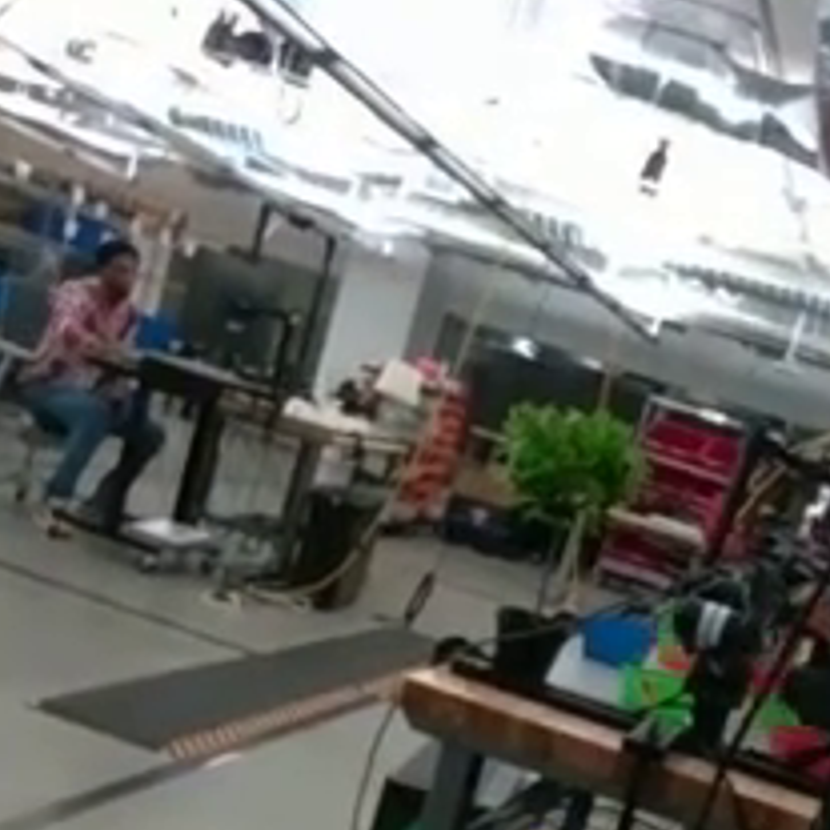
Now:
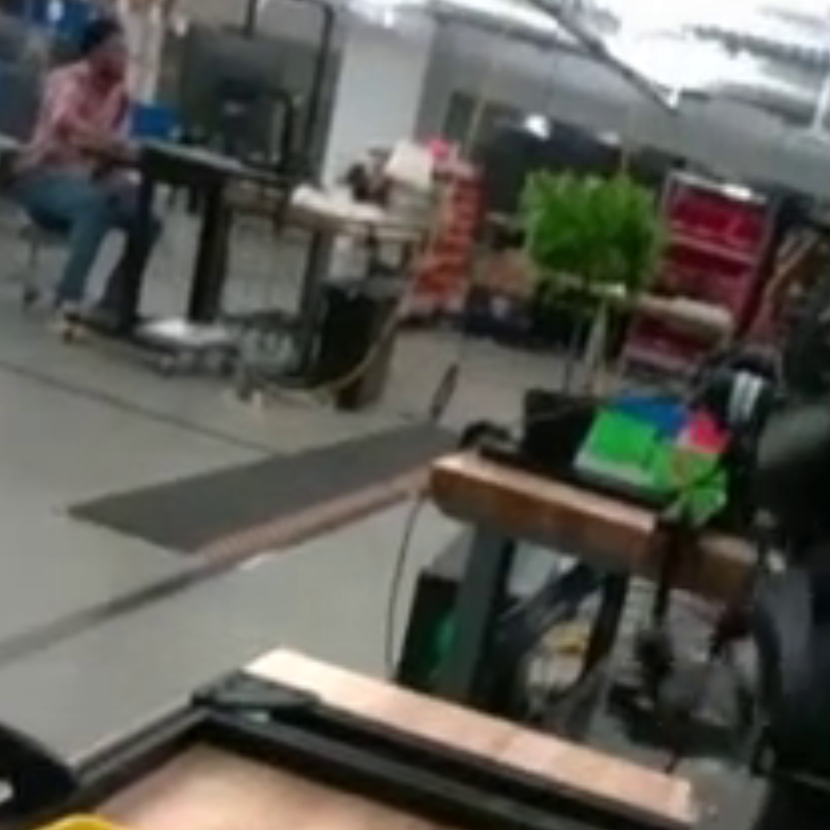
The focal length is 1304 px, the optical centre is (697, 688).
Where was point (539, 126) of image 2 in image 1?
[526, 348]
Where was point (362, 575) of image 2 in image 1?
[330, 778]
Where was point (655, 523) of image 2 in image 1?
[622, 742]
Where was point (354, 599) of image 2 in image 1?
[320, 804]
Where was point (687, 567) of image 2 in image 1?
[652, 786]
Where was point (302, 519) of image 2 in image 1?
[272, 717]
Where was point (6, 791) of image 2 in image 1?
out of view
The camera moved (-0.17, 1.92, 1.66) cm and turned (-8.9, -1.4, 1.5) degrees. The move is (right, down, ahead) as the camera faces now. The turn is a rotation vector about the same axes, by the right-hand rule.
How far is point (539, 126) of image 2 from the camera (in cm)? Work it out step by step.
Same point in image 1: (526, 348)
Lens distortion: small
With the camera's turn undone = (526, 348) rotated by (8.9, 1.4, -1.5) degrees = (538, 127)
Shift in x = 538 - 539 = -1 px, too small to triangulate
Depth by eye: about 501.5 cm
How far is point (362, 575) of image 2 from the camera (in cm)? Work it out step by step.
Same point in image 1: (330, 778)
Lens distortion: small
With the camera's turn undone = (330, 778) rotated by (8.9, 1.4, -1.5) degrees = (364, 584)
Shift in y = 584 - 575 = 9 px, too small to triangulate
Depth by eye: about 391.2 cm
